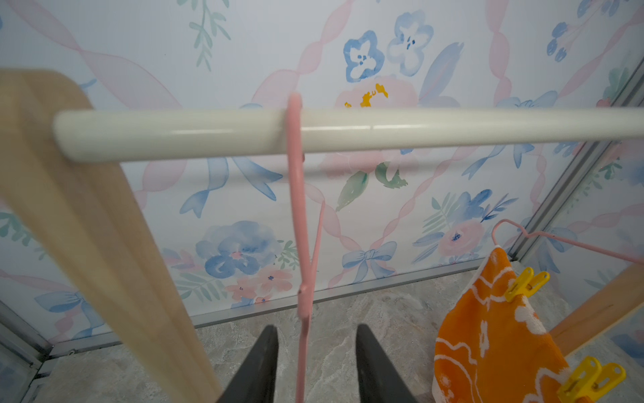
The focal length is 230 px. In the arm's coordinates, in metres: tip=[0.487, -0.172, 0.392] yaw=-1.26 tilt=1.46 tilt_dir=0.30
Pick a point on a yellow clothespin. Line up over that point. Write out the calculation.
Yellow clothespin: at (528, 283)
Going straight down, the gripper lands: below the image
Gap right in the image ≈ 0.271 m
Gap up in the image ≈ 0.132 m
Image right, in the arm's axes = (cos(yaw), sin(yaw)) = (cos(-1.26), sin(-1.26)) = (0.306, -0.952)
Image up, in the arm's axes = (-sin(yaw), cos(yaw)) = (0.952, 0.306)
Move = gap right * image right + gap up * image up = 0.271 * (0.306, -0.952) + 0.132 * (0.952, 0.306) = (0.209, -0.218) m
Goal = tip + move = (0.487, -0.172) + (0.209, -0.218) = (0.696, -0.390) m
Distance to move = sqrt(0.209^2 + (-0.218)^2) = 0.302 m
Already lined up (within 0.02 m)? 0.302 >= 0.02, so no
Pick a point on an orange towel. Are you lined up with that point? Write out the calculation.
Orange towel: at (499, 361)
Going straight down, the gripper lands: below the image
Gap right in the image ≈ 0.252 m
Gap up in the image ≈ 0.089 m
Image right, in the arm's axes = (cos(yaw), sin(yaw)) = (cos(-1.26), sin(-1.26)) = (0.306, -0.952)
Image up, in the arm's axes = (-sin(yaw), cos(yaw)) = (0.952, 0.306)
Move = gap right * image right + gap up * image up = 0.252 * (0.306, -0.952) + 0.089 * (0.952, 0.306) = (0.162, -0.213) m
Goal = tip + move = (0.487, -0.172) + (0.162, -0.213) = (0.649, -0.385) m
Distance to move = sqrt(0.162^2 + (-0.213)^2) = 0.268 m
Lined up (within 0.02 m)? 0.268 >= 0.02, so no
